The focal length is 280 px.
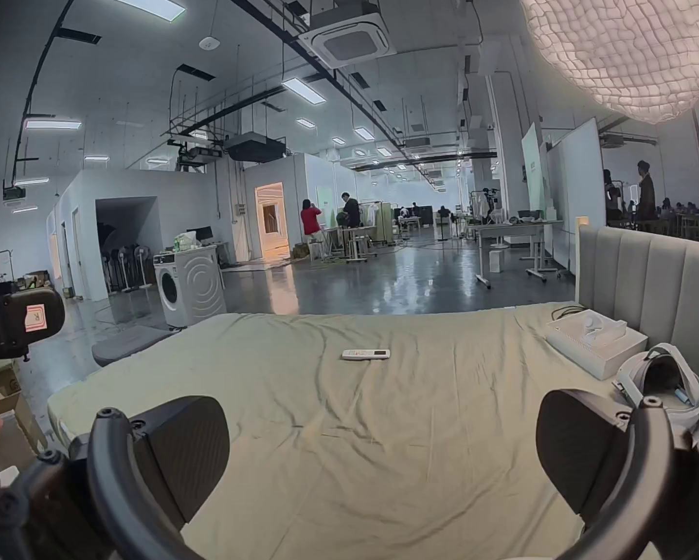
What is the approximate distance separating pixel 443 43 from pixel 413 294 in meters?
5.994

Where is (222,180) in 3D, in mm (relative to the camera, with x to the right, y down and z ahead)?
(-3933, -2941, 7555)

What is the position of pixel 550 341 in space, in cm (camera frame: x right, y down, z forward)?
(62.6, 20.5, 70.7)

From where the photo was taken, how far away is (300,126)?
7487 millimetres

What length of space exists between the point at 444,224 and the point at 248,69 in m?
6.300

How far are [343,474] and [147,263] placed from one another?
759.5 cm

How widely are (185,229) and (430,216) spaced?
22.109 ft

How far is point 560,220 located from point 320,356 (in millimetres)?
3613

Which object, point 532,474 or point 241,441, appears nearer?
point 532,474

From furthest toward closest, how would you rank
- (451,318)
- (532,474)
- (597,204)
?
(597,204), (451,318), (532,474)

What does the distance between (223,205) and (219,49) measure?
4.478 meters

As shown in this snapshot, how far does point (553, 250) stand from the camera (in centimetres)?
362.2

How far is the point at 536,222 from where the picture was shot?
2.875m

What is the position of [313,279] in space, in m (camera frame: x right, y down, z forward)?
(-0.656, -0.010, 4.950)

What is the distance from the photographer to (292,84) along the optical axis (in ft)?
12.954

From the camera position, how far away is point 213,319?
1525 millimetres

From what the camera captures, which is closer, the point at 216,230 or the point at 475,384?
the point at 475,384

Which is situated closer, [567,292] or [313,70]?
[567,292]

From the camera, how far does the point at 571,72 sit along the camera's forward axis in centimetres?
67.5

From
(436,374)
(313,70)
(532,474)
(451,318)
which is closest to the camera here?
(532,474)

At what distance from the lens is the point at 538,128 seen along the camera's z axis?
300.2 cm

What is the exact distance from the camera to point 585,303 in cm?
87.7

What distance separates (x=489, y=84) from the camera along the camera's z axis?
15.386 ft
